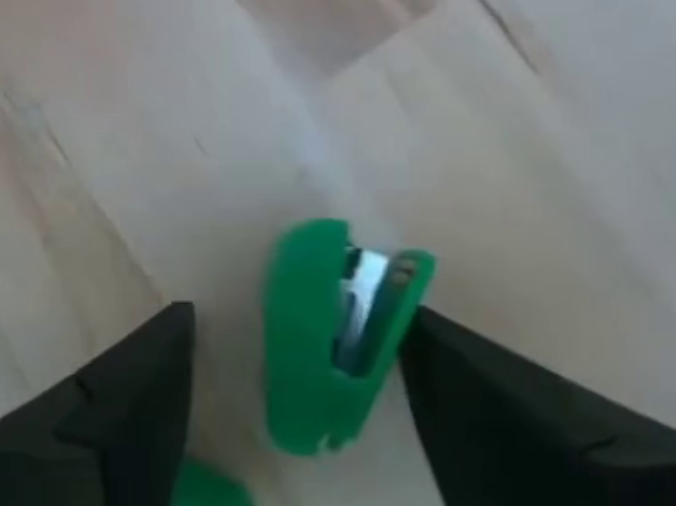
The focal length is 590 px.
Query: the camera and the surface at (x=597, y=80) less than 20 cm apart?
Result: Yep.
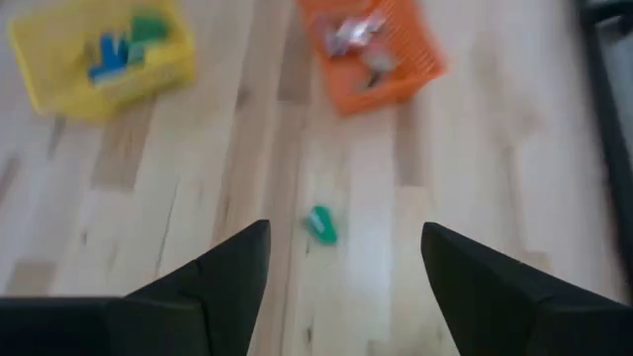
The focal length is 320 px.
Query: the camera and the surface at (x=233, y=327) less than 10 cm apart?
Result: Yep.
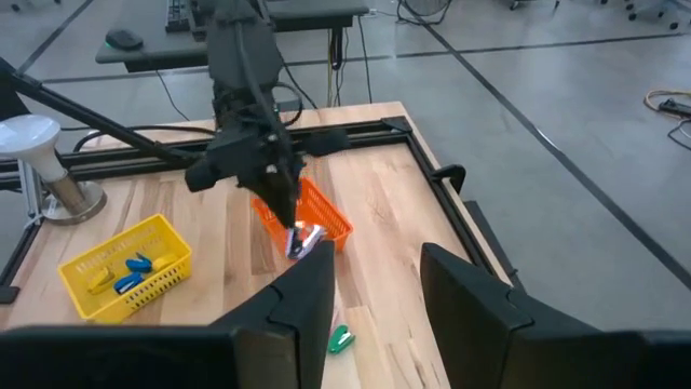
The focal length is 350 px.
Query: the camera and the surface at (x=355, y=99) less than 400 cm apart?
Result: Yep.
